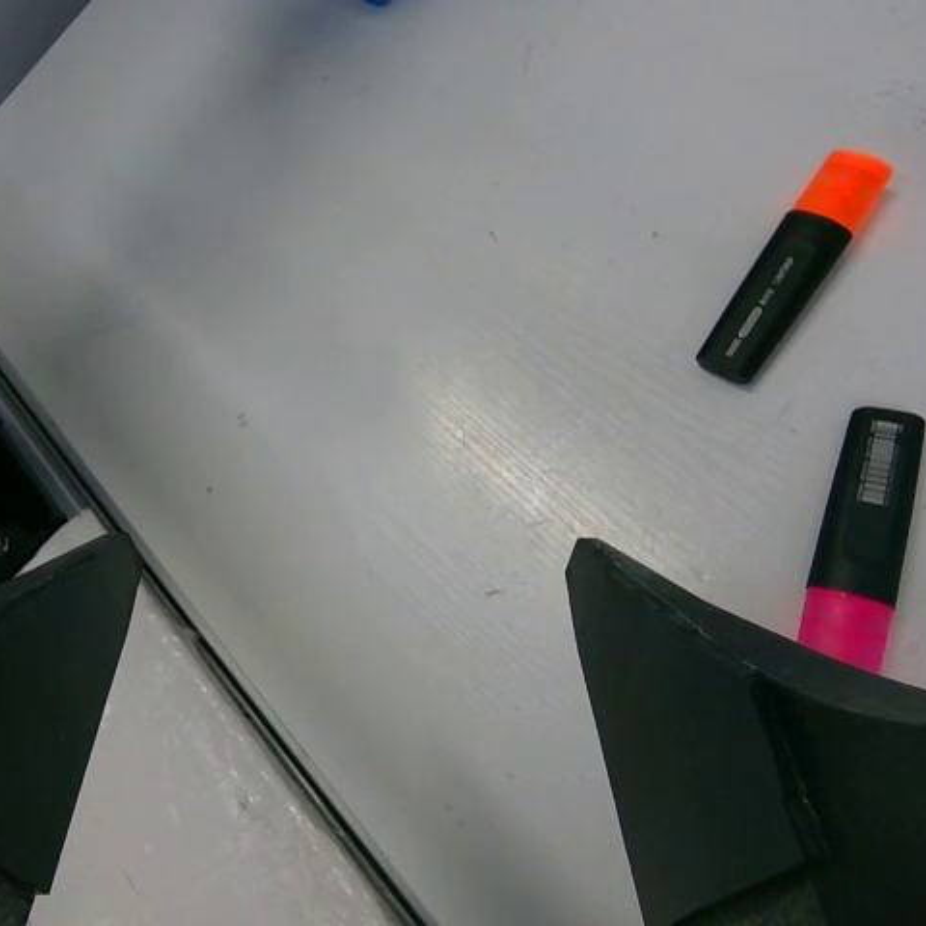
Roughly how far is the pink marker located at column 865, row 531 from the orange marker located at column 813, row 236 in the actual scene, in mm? 121 mm
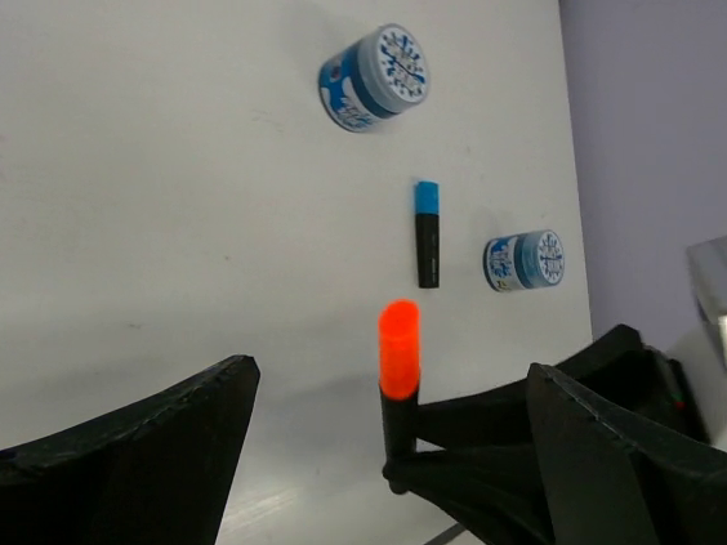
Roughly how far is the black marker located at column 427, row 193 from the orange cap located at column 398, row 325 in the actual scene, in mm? 329 mm
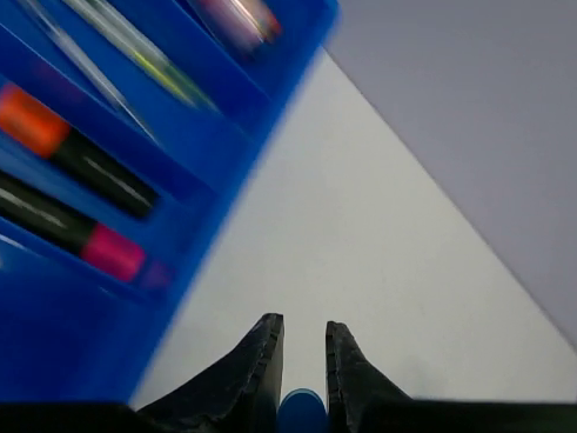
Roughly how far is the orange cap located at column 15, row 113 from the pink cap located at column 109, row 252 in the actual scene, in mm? 94 mm
